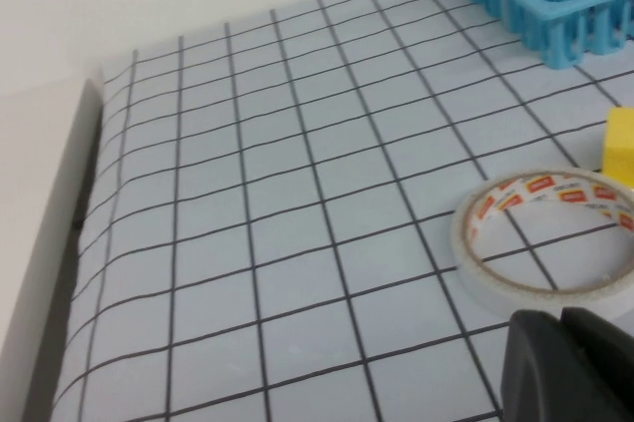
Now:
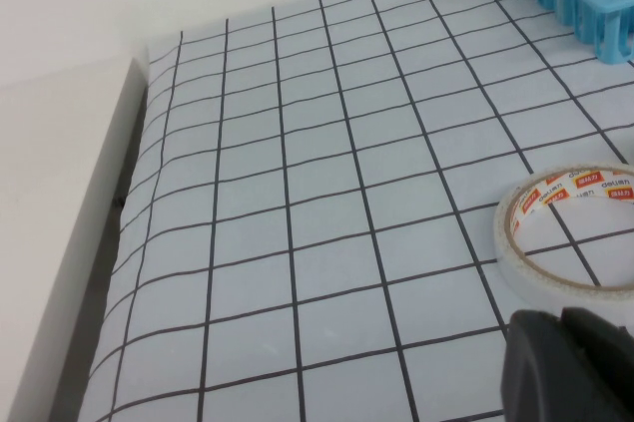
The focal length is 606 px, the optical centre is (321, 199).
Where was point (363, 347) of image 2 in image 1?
[329, 362]
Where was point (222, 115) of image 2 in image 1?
[179, 133]
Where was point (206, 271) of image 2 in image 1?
[167, 293]
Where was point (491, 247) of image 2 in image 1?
[450, 255]
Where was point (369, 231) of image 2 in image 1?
[331, 245]
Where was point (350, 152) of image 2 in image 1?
[309, 165]
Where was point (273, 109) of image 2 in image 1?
[230, 125]
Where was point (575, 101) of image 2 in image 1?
[525, 107]
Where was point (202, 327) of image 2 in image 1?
[165, 351]
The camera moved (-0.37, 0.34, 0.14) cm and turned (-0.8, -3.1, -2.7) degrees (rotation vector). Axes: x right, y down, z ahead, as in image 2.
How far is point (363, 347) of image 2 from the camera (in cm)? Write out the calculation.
In image 1: (329, 362)
Lens distortion: small
With the camera's turn undone = (329, 362) rotated by (0.8, 3.1, 2.7) degrees = (354, 354)
Shift in x = 354 − 363 = -9 px, too small to triangulate
Depth ≈ 27.9 cm
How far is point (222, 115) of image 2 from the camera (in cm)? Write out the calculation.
In image 1: (179, 133)
Lens distortion: small
With the camera's turn undone = (179, 133) rotated by (0.8, 3.1, 2.7) degrees = (216, 119)
Shift in x = 216 − 222 = -6 px, too small to triangulate
Depth ≈ 45.7 cm
